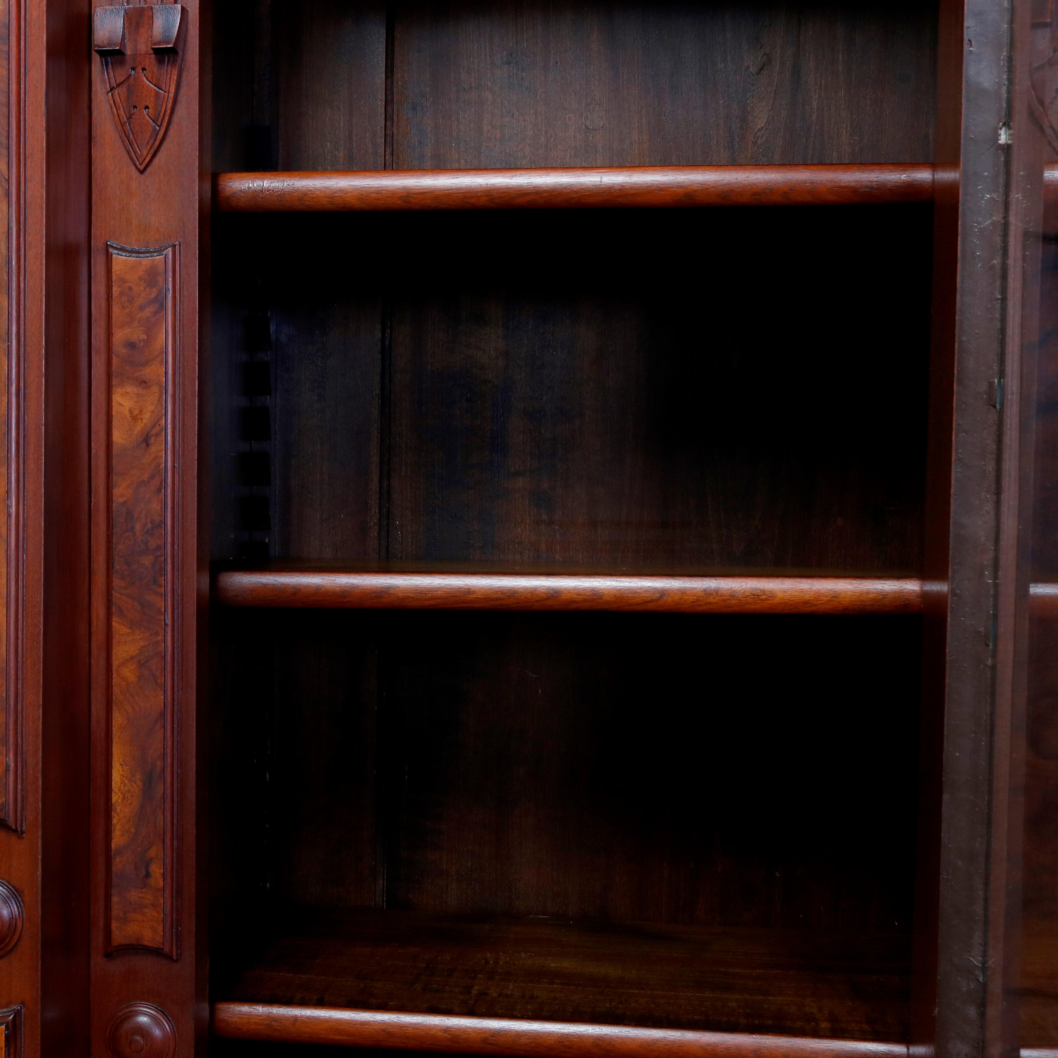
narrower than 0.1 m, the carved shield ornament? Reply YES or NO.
YES

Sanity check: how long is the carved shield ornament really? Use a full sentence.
Judging from the image, the carved shield ornament is about 0.13 m long.

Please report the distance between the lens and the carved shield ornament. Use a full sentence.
Measured from the camera, the carved shield ornament is 1.27 m away.

